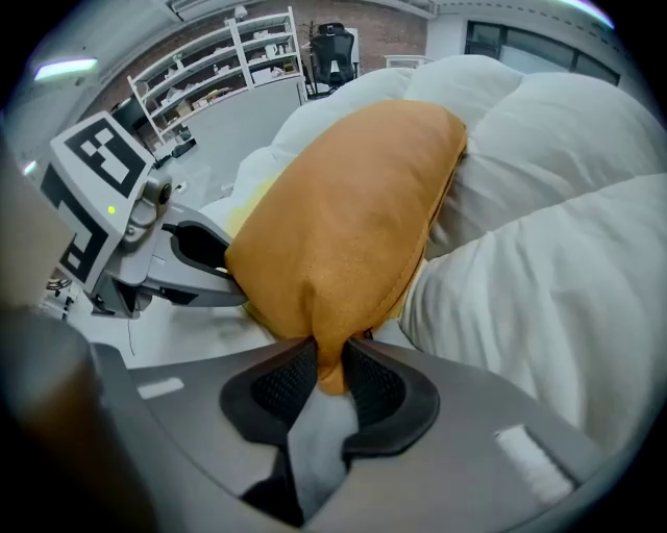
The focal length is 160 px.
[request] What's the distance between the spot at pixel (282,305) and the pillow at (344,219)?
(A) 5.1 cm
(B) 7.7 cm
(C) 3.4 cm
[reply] B
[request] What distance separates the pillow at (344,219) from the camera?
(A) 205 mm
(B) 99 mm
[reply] B
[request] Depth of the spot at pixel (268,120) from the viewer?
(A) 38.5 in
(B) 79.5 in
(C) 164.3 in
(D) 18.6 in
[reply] D
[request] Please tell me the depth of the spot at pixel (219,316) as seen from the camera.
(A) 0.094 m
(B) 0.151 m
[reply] B
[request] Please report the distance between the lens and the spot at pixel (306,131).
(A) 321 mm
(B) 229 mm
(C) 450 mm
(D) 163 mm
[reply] A
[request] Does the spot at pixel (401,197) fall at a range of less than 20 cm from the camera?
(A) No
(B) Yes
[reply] B
